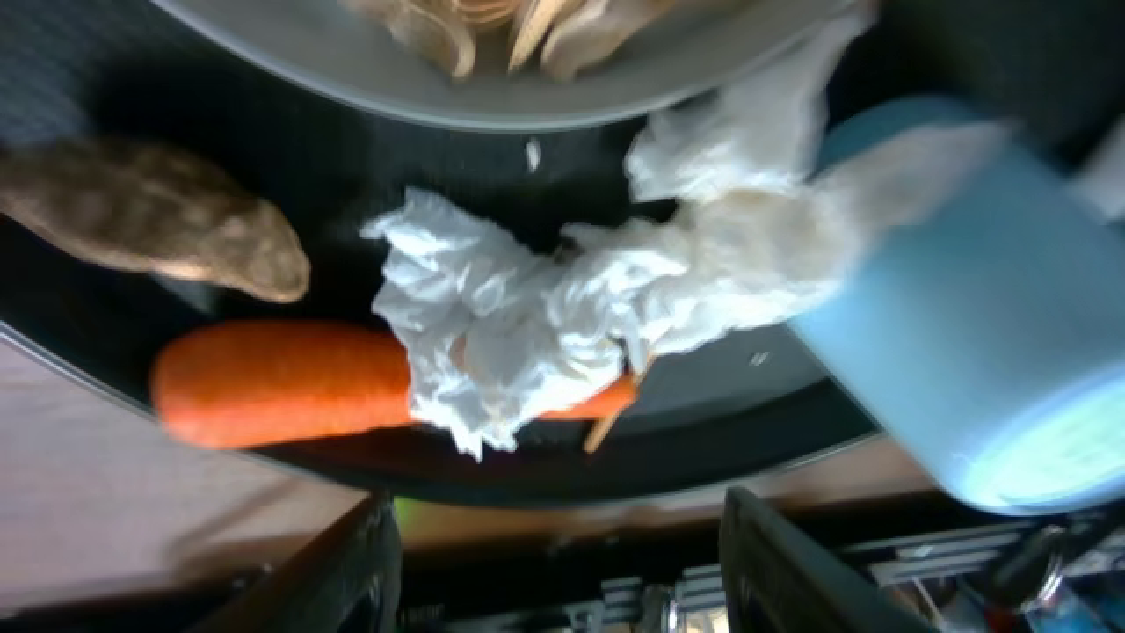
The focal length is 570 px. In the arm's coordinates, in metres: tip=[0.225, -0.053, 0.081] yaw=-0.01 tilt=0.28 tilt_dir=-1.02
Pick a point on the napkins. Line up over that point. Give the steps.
Napkins: at (528, 299)
Where the gripper would land: (521, 255)
Gap right in the picture ≈ 0.000 m
Gap up in the picture ≈ -0.009 m
Picture right, in the arm's axes = (cos(yaw), sin(yaw)) = (cos(-0.01), sin(-0.01)) = (1.000, -0.010)
Picture up, in the arm's axes = (-sin(yaw), cos(yaw)) = (0.010, 1.000)
Move = gap right * picture right + gap up * picture up = 0.000 * (1.000, -0.010) + (-0.009) * (0.010, 1.000) = (0.000, -0.009) m
Goal = tip + move = (0.225, -0.053) + (0.000, -0.009) = (0.225, -0.062) m
Distance to move = sqrt(0.000^2 + (-0.009)^2) = 0.009 m
Lined up already (within 0.02 m)? 0.009 < 0.02, so yes
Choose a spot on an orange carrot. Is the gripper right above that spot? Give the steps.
Orange carrot: at (264, 384)
Where the gripper would land: (521, 255)
Gap right in the picture ≈ -0.067 m
Gap up in the picture ≈ -0.017 m
Picture right, in the arm's axes = (cos(yaw), sin(yaw)) = (cos(-0.01), sin(-0.01)) = (1.000, -0.010)
Picture up, in the arm's axes = (-sin(yaw), cos(yaw)) = (0.010, 1.000)
Move = gap right * picture right + gap up * picture up = -0.067 * (1.000, -0.010) + (-0.017) * (0.010, 1.000) = (-0.067, -0.016) m
Goal = tip + move = (0.225, -0.053) + (-0.067, -0.016) = (0.158, -0.069) m
Distance to move = sqrt((-0.067)^2 + (-0.016)^2) = 0.069 m
Lined up (within 0.02 m)? 0.069 >= 0.02, so no
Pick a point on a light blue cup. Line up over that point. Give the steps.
Light blue cup: at (965, 334)
Where the gripper would land: (521, 255)
Gap right in the picture ≈ 0.093 m
Gap up in the picture ≈ 0.005 m, after correcting for the viewing angle (in raw pixels, the point is below the landing spot)
Picture right, in the arm's axes = (cos(yaw), sin(yaw)) = (cos(-0.01), sin(-0.01)) = (1.000, -0.010)
Picture up, in the arm's axes = (-sin(yaw), cos(yaw)) = (0.010, 1.000)
Move = gap right * picture right + gap up * picture up = 0.093 * (1.000, -0.010) + 0.005 * (0.010, 1.000) = (0.093, 0.004) m
Goal = tip + move = (0.225, -0.053) + (0.093, 0.004) = (0.318, -0.049) m
Distance to move = sqrt(0.093^2 + 0.004^2) = 0.093 m
Lined up already (within 0.02 m)? 0.093 >= 0.02, so no
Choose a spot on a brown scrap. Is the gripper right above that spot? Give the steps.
Brown scrap: at (159, 211)
Where the gripper would land: (521, 255)
Gap right in the picture ≈ -0.075 m
Gap up in the picture ≈ 0.028 m
Picture right, in the arm's axes = (cos(yaw), sin(yaw)) = (cos(-0.01), sin(-0.01)) = (1.000, -0.010)
Picture up, in the arm's axes = (-sin(yaw), cos(yaw)) = (0.010, 1.000)
Move = gap right * picture right + gap up * picture up = -0.075 * (1.000, -0.010) + 0.028 * (0.010, 1.000) = (-0.075, 0.029) m
Goal = tip + move = (0.225, -0.053) + (-0.075, 0.029) = (0.150, -0.024) m
Distance to move = sqrt((-0.075)^2 + 0.029^2) = 0.080 m
Lined up (within 0.02 m)? 0.080 >= 0.02, so no
